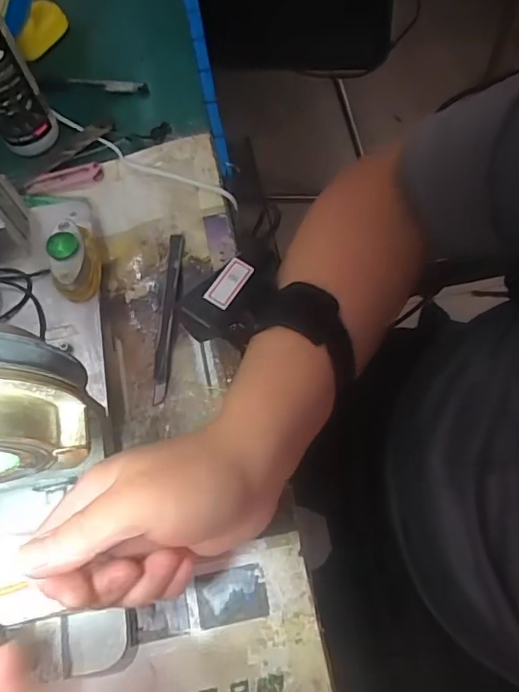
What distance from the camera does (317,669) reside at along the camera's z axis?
1.031 ft

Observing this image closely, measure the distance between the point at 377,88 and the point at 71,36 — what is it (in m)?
0.75

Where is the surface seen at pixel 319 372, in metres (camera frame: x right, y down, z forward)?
(0.034, 0.015, 0.290)

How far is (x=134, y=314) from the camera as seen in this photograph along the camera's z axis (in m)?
0.41

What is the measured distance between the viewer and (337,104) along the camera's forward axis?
4.052 ft

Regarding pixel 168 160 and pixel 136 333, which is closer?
pixel 136 333

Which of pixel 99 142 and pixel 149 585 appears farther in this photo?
pixel 99 142

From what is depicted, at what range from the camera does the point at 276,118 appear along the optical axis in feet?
3.97

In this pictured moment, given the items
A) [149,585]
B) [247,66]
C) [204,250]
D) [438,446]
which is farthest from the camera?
[247,66]

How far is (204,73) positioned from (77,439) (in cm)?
39.0

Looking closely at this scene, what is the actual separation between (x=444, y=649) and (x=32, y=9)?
758 millimetres

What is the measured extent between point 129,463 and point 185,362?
15.9 cm

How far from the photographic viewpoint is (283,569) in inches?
13.25

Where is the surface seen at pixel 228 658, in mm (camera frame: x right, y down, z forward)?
(-20, 196, 319)

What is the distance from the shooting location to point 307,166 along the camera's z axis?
144.0cm

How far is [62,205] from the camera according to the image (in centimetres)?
43.3

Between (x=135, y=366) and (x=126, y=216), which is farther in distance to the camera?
(x=126, y=216)

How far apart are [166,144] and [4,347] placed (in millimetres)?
310

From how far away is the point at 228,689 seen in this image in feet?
1.03

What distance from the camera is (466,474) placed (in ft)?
1.17

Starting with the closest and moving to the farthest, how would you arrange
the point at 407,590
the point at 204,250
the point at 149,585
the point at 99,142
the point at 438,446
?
the point at 149,585, the point at 438,446, the point at 204,250, the point at 99,142, the point at 407,590

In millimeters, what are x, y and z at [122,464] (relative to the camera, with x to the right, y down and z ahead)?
(-66, 57, 245)

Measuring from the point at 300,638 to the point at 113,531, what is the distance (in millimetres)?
168
